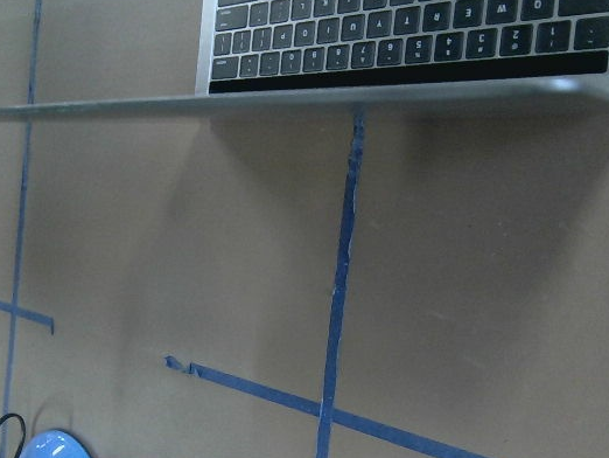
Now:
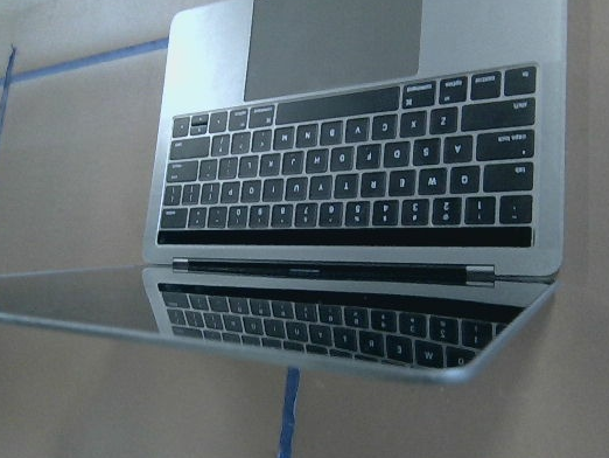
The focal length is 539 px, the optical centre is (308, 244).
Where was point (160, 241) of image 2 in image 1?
[212, 91]
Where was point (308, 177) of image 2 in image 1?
[366, 13]
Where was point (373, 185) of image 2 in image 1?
[437, 17]
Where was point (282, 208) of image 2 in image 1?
[338, 49]
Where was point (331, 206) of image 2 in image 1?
[390, 43]
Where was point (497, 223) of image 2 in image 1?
[571, 50]
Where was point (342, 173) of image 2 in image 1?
[402, 7]
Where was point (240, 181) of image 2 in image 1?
[293, 24]
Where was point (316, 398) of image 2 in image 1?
[372, 239]
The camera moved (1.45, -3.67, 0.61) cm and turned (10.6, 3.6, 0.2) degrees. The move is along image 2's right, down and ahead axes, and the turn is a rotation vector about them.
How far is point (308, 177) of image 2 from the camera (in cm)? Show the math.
Same point in image 1: (366, 13)
Lens distortion: small
Corrected for the turn = (366, 13) rotated by (-10.6, -3.6, -0.2) degrees = (329, 124)
Parallax in y = 124 - 177 = -53 px
Pixels from centre = 124 - 244 = -120 px
Depth = (focal length * move down - pixels from centre * move ahead) / parallax = (539 * (-3.67) - (-120) * 0.61) / (-53) = (-1978.13 - (-73.2)) / (-53) = -1904.93 / (-53) = 35.9 cm
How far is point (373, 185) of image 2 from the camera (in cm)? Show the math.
Same point in image 1: (437, 17)
Lens distortion: small
Corrected for the turn = (437, 17) rotated by (-10.6, -3.6, -0.2) degrees = (395, 129)
Parallax in y = 129 - 185 = -56 px
Pixels from centre = 129 - 244 = -115 px
Depth = (focal length * move down - pixels from centre * move ahead) / parallax = (539 * (-3.67) - (-115) * 0.61) / (-56) = (-1978.13 - (-70.15)) / (-56) = -1907.98 / (-56) = 34.1 cm
